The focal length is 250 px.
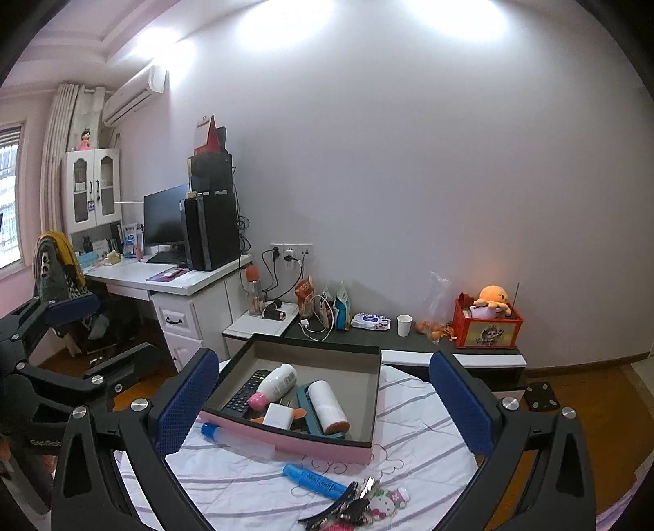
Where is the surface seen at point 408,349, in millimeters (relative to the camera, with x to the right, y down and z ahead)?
(381, 308, 1046)

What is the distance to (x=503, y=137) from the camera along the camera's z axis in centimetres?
82.5

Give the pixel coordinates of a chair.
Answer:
(61, 278)

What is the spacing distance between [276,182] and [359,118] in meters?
0.54

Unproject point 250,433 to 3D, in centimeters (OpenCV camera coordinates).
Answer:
(-10.7, 23.0, 31.5)

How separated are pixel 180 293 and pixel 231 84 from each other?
1.25m

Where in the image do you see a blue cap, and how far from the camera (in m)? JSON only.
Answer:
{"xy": [208, 429], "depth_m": 0.318}

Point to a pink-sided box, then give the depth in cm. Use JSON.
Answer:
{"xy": [286, 443], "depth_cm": 30.3}

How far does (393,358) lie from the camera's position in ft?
3.28

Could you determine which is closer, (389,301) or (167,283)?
(167,283)

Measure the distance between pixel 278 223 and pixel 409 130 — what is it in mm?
822

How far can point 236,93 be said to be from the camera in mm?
1124

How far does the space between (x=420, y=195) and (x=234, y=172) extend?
1.00m

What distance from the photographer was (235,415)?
0.36 meters

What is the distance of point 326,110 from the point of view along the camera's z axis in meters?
1.05

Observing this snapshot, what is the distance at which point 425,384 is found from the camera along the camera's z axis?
442 mm

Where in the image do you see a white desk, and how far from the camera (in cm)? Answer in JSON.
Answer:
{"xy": [180, 282], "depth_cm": 100.4}

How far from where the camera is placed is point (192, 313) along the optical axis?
979 mm

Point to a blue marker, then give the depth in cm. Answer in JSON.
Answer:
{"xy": [315, 482], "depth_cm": 25.1}

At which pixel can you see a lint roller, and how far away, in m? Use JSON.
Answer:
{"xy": [327, 407], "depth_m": 0.353}

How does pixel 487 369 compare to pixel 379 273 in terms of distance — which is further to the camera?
pixel 379 273

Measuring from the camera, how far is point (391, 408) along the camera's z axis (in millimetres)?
387

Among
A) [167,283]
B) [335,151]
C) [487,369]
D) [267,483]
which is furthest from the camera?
[335,151]
